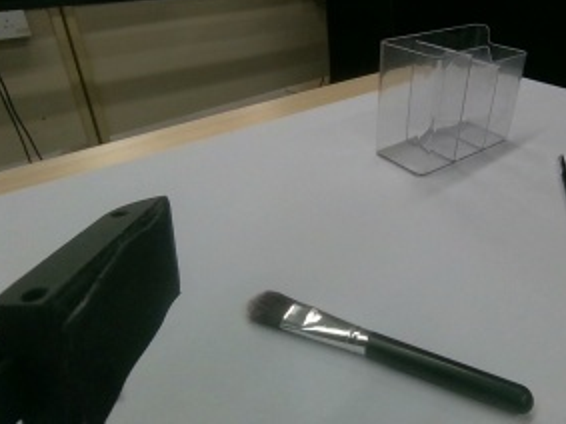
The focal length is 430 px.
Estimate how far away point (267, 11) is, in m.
1.624
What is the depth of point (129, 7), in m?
1.312
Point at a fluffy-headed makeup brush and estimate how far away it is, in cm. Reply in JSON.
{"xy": [277, 311], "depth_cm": 22.6}
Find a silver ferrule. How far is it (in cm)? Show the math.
Pixel: (307, 321)
Edges: (285, 314), (367, 340)
Size in the image = √((367 − 285)² + (340 − 314)²) = 86 px
True size ≈ 4.5 cm
Distance from the camera = focal length × true size / size in the image = 430 × 4.5 / 86 = 22.5 cm
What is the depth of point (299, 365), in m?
0.204
